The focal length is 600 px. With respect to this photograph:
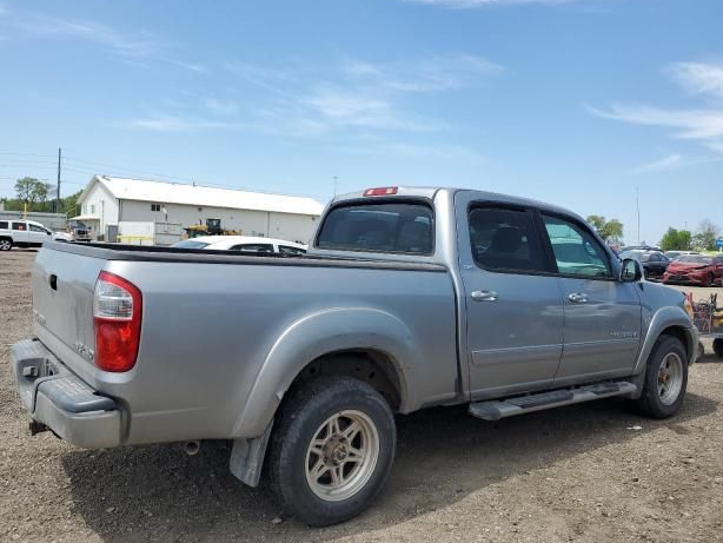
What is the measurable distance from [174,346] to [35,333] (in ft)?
5.88

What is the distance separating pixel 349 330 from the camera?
10.8 feet

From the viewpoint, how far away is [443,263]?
401cm

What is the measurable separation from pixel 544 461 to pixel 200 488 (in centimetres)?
247

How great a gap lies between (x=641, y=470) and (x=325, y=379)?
258 centimetres

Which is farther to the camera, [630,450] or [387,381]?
[630,450]

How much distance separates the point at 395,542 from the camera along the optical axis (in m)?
3.19

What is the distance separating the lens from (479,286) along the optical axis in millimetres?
4009

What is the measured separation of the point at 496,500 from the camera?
3.77m

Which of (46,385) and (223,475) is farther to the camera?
(223,475)

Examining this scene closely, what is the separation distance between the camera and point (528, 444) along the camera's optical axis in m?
4.87

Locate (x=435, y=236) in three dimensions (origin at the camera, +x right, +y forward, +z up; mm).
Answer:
(510, 4178, 245)

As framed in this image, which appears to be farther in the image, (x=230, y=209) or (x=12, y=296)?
(x=230, y=209)

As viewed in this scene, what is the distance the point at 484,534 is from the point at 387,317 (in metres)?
1.30

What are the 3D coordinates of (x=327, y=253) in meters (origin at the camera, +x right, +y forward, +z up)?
(-0.28, 5.09, 0.15)

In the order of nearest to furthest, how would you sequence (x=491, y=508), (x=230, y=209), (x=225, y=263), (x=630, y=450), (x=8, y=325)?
(x=225, y=263), (x=491, y=508), (x=630, y=450), (x=8, y=325), (x=230, y=209)

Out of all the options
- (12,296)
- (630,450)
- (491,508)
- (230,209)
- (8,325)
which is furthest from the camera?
(230,209)

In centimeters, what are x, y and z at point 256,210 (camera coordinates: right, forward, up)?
(-1173, 6696, 682)

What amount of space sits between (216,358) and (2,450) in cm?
237

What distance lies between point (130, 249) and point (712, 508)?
3.84m

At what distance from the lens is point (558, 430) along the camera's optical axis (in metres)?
5.29

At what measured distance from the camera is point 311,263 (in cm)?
330

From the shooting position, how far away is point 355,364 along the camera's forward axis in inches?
141
